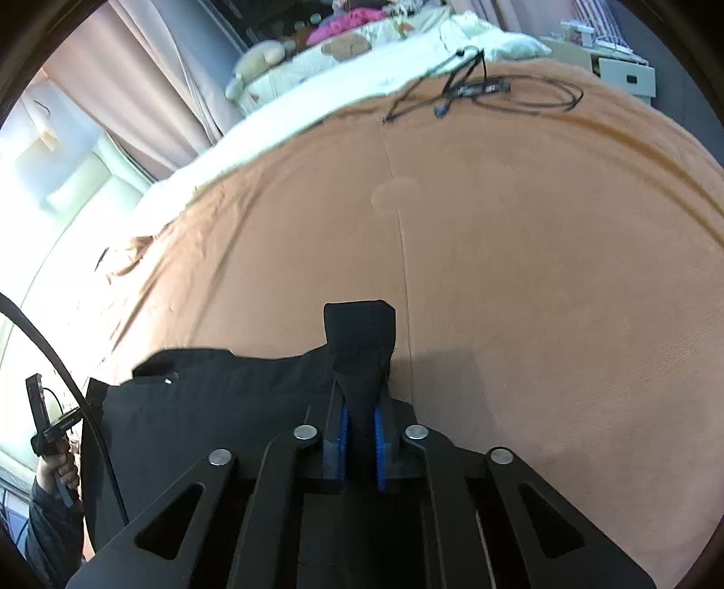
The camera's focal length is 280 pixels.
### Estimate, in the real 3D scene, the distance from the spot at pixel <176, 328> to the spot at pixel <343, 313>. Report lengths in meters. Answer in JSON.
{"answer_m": 0.318}

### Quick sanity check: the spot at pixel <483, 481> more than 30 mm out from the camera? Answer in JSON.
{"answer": true}

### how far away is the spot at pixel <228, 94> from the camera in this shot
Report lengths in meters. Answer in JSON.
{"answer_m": 0.984}

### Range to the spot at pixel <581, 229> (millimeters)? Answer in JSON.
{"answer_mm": 162}

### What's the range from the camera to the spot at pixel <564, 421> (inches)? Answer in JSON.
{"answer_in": 4.5}

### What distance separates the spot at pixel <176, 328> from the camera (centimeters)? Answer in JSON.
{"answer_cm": 33.3}

